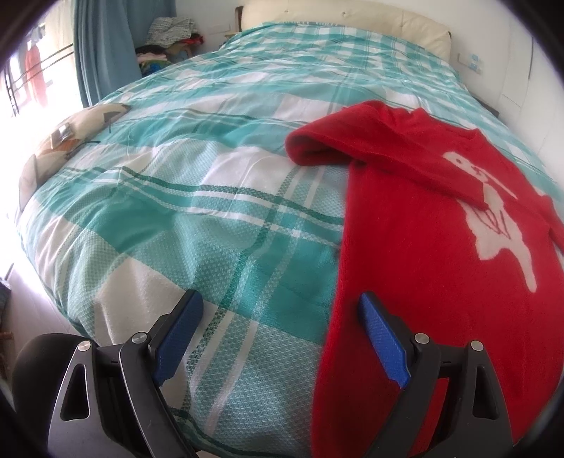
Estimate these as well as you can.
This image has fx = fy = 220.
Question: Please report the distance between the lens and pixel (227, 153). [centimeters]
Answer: ~21.6 cm

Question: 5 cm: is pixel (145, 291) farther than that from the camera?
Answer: yes

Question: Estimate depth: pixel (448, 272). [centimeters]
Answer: ~11.4 cm

